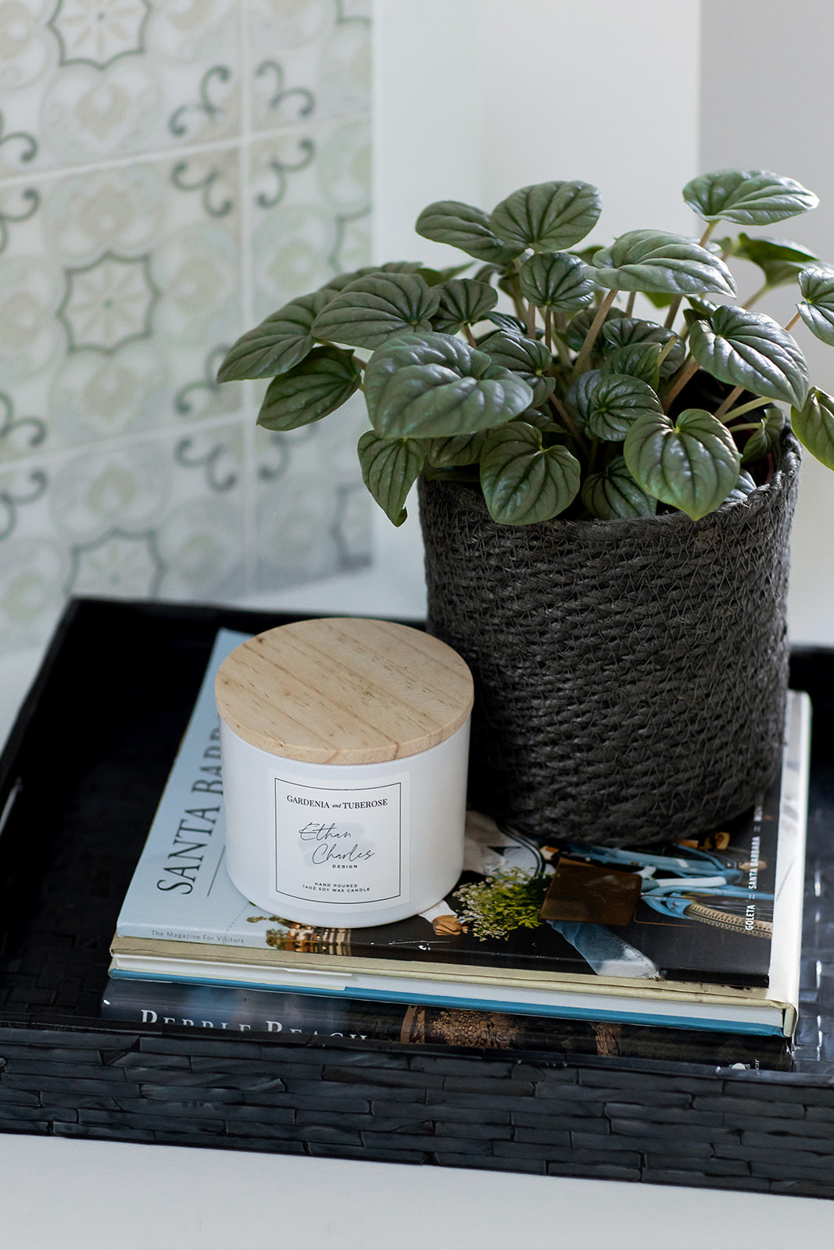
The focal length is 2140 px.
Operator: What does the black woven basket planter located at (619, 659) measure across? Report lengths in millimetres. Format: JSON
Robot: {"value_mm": 148}
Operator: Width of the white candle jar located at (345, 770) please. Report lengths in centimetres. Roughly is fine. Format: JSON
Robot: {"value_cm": 9}
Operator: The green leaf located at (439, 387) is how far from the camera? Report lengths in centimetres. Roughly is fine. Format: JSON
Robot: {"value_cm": 75}
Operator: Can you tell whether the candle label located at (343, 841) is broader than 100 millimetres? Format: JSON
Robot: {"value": false}
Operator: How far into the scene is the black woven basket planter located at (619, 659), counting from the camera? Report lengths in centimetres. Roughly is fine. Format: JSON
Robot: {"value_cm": 85}
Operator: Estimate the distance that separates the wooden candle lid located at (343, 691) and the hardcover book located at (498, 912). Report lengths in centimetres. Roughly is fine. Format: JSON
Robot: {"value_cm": 11}
